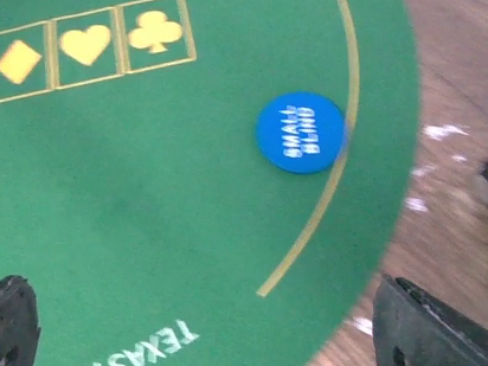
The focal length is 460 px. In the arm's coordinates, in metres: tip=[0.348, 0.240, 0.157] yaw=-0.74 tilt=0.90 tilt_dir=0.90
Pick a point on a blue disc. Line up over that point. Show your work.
Blue disc: pixel (302, 137)
Spot straight below the gripper: (230, 339)
Gap right in the picture ≈ 0.041 m
Gap up in the picture ≈ 0.101 m
Picture right, in the arm's axes = (cos(yaw), sin(yaw)) = (cos(-0.74), sin(-0.74)) = (0.738, -0.674)
Picture up, in the arm's axes = (-sin(yaw), cos(yaw)) = (0.674, 0.738)
Move = gap right × picture right + gap up × picture up = 0.041 × (0.738, -0.674) + 0.101 × (0.674, 0.738) = (0.098, 0.047) m
New position = tip + move = (0.348, 0.240) + (0.098, 0.047) = (0.446, 0.287) m
Length of the move = √(0.098² + 0.047²) = 0.109 m
Lined up already (within 0.02 m)? 0.109 ≥ 0.02, so no
